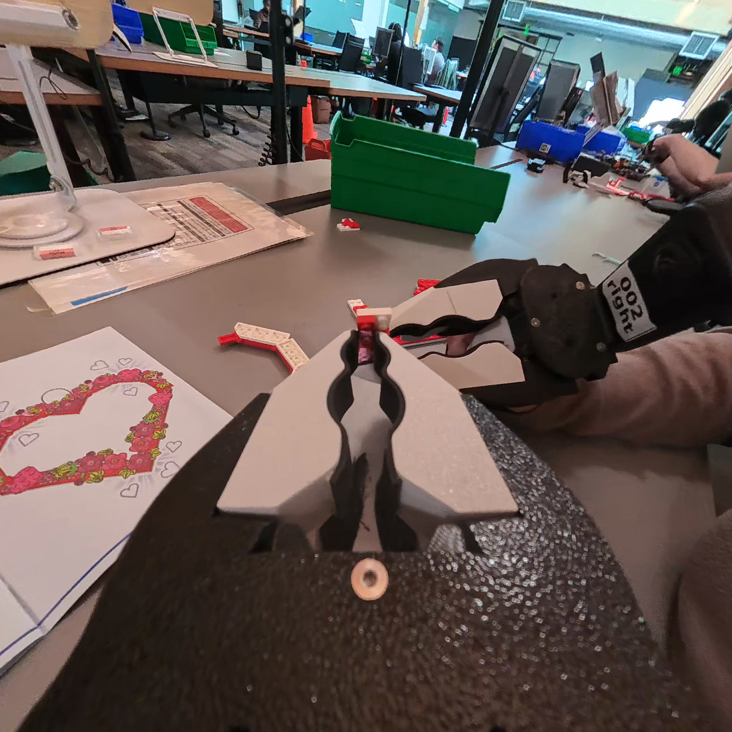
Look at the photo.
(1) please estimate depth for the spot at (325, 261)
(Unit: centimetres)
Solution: Around 39.6 cm.
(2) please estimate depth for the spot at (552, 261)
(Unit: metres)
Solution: Depth: 0.543 m.
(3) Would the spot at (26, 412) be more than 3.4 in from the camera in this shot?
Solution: yes
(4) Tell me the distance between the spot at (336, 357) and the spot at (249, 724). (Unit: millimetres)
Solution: Close to 88 mm.
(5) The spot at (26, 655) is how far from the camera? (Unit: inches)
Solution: Roughly 5.2 in.
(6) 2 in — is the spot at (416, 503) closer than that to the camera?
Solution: no
